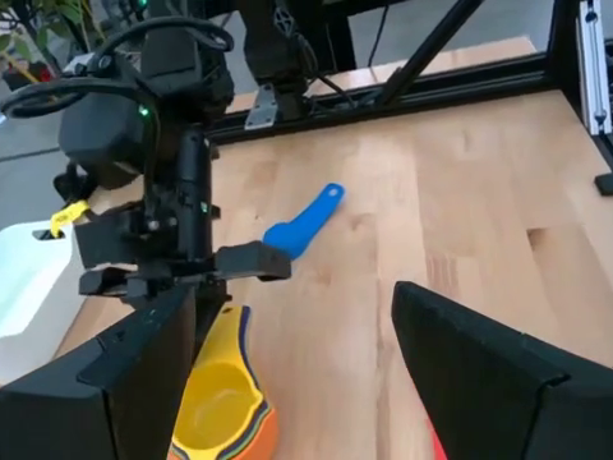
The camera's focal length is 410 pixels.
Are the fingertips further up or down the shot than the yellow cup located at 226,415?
up
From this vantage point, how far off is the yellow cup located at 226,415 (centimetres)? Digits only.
32.9
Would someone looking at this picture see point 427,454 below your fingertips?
yes
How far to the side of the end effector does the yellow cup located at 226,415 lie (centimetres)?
left 3.5
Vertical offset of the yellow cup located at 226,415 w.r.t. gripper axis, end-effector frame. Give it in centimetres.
down 19.3
